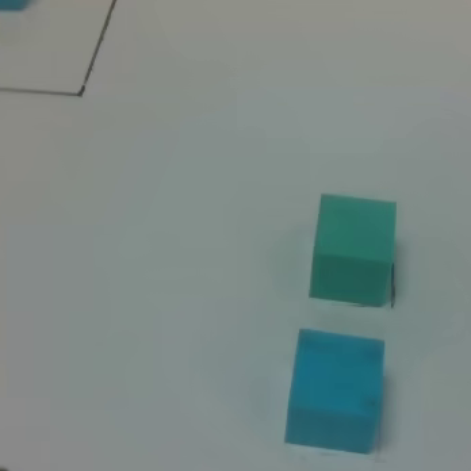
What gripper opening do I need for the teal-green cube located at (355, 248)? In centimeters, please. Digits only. 3.9
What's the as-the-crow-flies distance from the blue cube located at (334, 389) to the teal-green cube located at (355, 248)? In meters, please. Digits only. 0.075
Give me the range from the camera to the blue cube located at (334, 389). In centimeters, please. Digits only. 36.2
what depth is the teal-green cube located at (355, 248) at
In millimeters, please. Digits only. 399
